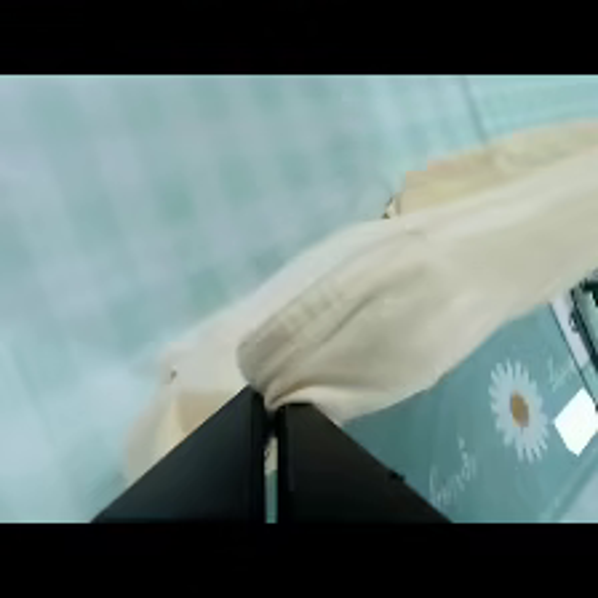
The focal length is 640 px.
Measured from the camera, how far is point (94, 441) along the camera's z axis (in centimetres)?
48.1

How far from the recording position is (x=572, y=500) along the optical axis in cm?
80.4

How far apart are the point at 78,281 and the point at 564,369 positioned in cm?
68.2

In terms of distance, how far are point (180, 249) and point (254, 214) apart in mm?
95

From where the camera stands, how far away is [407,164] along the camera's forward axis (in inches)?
30.92

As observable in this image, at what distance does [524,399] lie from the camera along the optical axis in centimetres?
80.9

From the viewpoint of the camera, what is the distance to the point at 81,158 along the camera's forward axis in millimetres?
508

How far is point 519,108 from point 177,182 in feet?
2.208

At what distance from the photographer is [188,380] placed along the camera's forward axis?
0.523m

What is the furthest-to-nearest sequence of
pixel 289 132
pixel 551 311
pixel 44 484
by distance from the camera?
1. pixel 551 311
2. pixel 289 132
3. pixel 44 484

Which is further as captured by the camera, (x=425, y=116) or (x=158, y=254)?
(x=425, y=116)

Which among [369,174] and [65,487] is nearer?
[65,487]

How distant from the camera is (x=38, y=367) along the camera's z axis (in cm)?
46.6

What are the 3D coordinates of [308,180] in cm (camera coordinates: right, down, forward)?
(3.1, -13.5, 66.9)

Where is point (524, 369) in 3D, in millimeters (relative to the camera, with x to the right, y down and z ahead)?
(317, 78, 827)

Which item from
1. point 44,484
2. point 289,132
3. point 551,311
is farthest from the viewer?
point 551,311

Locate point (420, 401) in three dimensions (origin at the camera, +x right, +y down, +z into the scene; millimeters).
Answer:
(155, 101, 701)

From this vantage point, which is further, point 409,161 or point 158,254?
point 409,161

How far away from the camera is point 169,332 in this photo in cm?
53.5

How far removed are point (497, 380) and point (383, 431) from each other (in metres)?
0.213

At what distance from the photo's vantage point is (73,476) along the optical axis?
466 millimetres

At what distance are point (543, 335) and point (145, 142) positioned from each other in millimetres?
608
